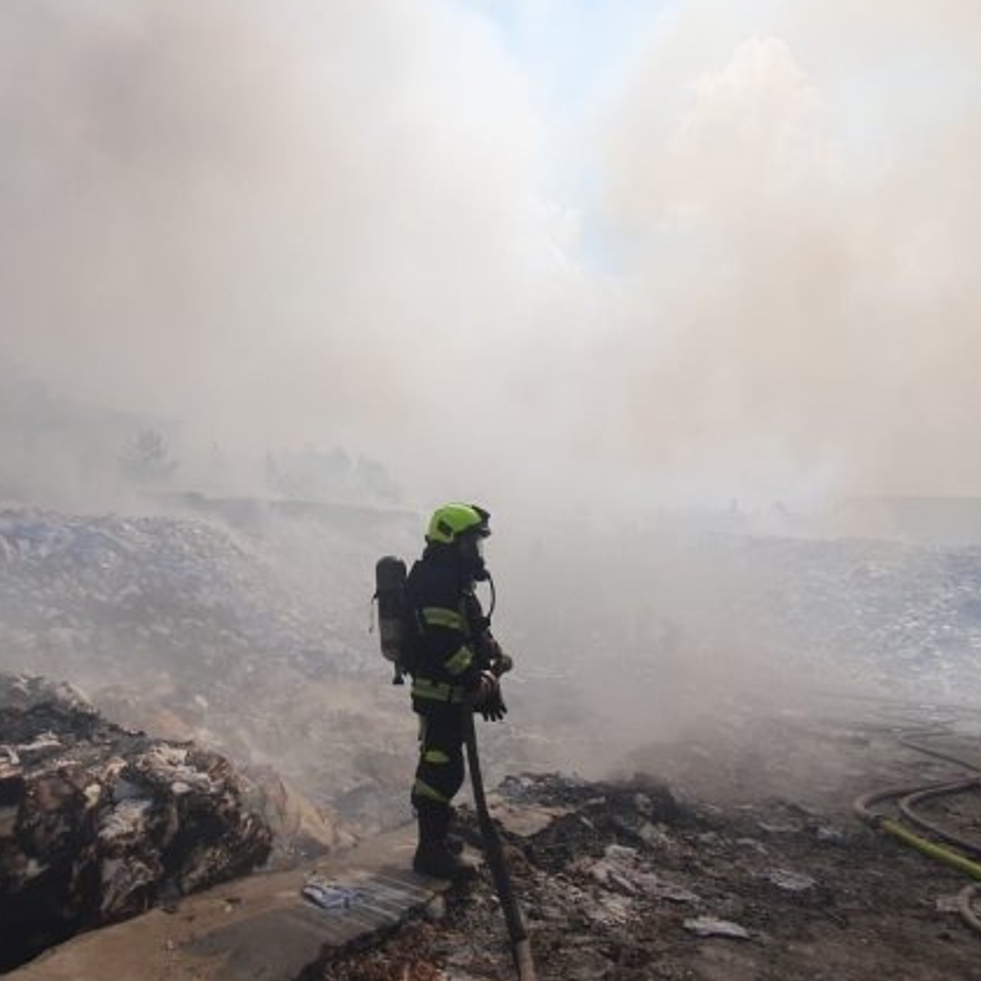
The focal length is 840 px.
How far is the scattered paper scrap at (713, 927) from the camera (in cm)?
373.1
